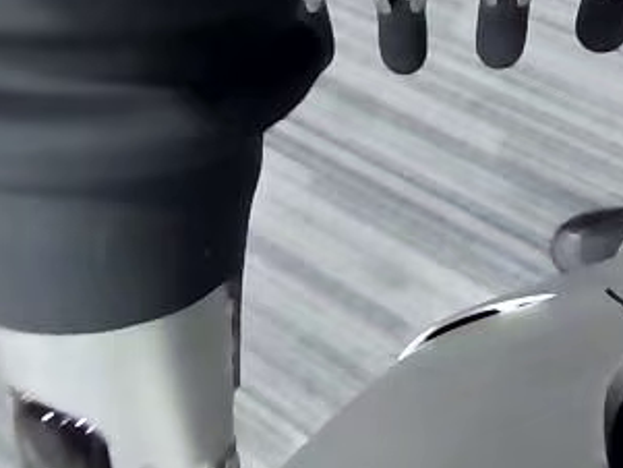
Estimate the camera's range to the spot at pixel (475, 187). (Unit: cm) approximately 57.2 cm
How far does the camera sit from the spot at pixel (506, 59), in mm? approximately 187 mm
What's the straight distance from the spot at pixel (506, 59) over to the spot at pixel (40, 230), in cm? approximately 16.0 cm
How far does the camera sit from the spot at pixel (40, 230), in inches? approximately 2.5 in
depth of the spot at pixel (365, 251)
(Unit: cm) approximately 62.7 cm
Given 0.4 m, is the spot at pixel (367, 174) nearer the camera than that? nope
